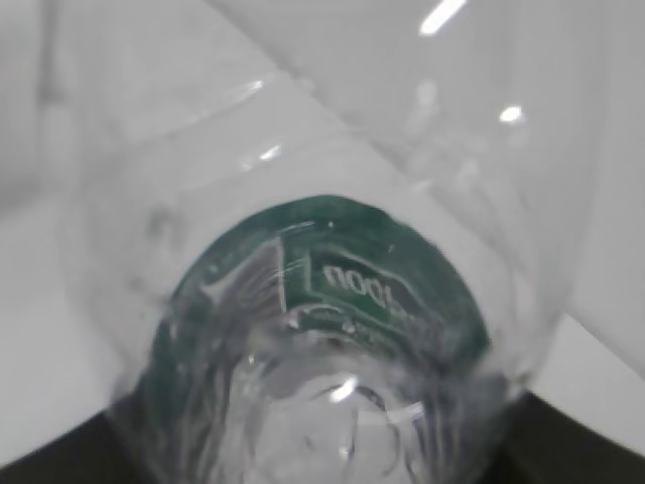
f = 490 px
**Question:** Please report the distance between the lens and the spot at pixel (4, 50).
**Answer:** 39.8 cm.

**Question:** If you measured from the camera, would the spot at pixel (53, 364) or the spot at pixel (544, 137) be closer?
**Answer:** The spot at pixel (53, 364).

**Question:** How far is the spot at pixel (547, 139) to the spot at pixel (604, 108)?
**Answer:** 5.2 cm.

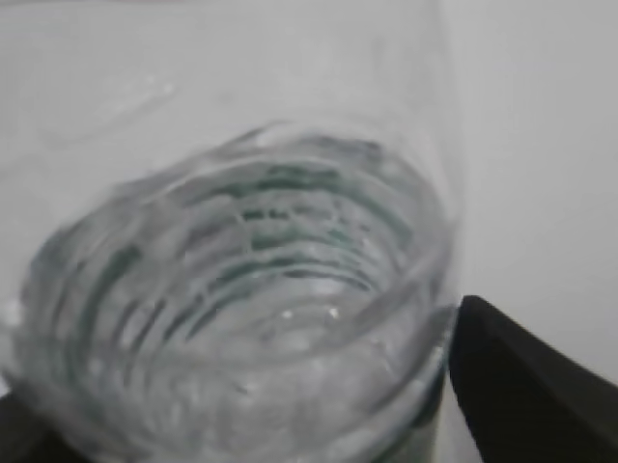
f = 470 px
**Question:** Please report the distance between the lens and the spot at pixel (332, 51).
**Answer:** 30.2 cm.

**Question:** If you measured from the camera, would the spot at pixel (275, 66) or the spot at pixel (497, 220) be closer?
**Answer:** The spot at pixel (497, 220).

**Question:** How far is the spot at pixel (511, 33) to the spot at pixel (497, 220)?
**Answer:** 16.1 cm.

